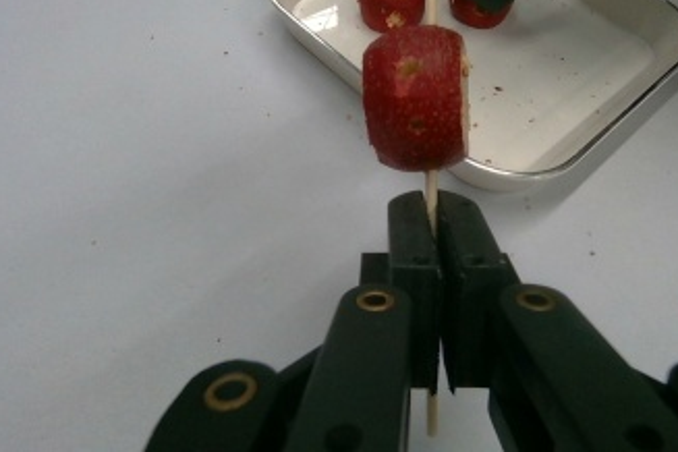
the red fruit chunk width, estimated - 0.7 in
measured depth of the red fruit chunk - 2.9 in
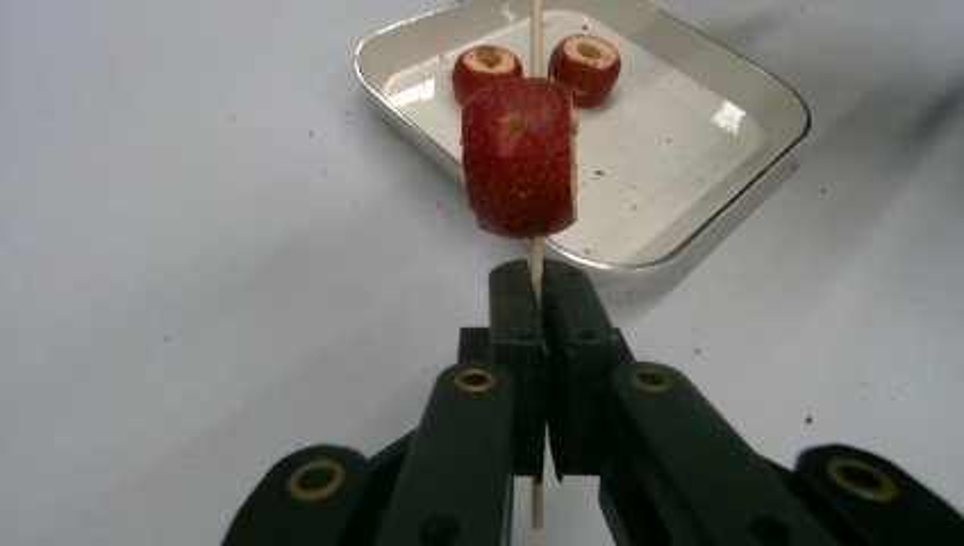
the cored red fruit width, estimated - 0.7 in
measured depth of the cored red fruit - 3.0 in
